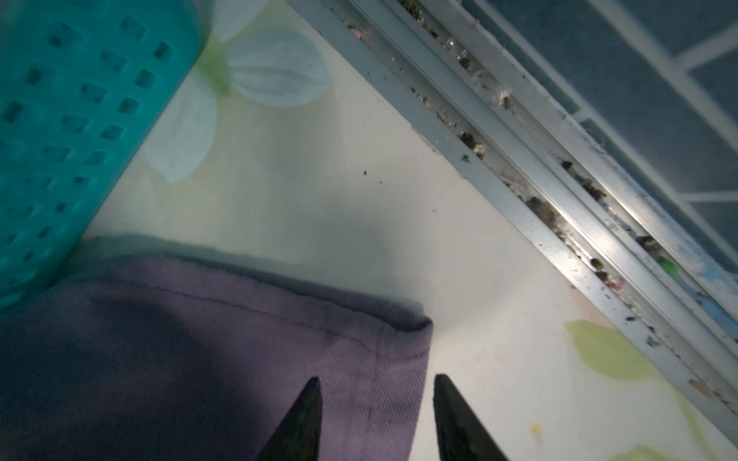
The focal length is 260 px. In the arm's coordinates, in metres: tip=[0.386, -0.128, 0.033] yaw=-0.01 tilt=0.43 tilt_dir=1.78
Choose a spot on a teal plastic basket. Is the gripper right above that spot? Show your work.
Teal plastic basket: pixel (98, 60)
Spot straight below the gripper: (375, 364)
Error right in the picture ≈ -0.081 m
Error up in the picture ≈ 0.102 m
Picture right, in the arm's axes = (cos(yaw), sin(yaw)) = (cos(-0.01), sin(-0.01)) = (1.000, -0.010)
Picture up, in the arm's axes = (-sin(yaw), cos(yaw)) = (0.010, 1.000)
Move = error right · picture right + error up · picture up = -0.081 · (1.000, -0.010) + 0.102 · (0.010, 1.000) = (-0.080, 0.103) m
New position = tip + move = (0.386, -0.128) + (-0.080, 0.103) = (0.306, -0.025) m
Distance to move = √((-0.080)² + 0.103²) = 0.130 m
Lined up (within 0.02 m)? 0.130 ≥ 0.02, so no
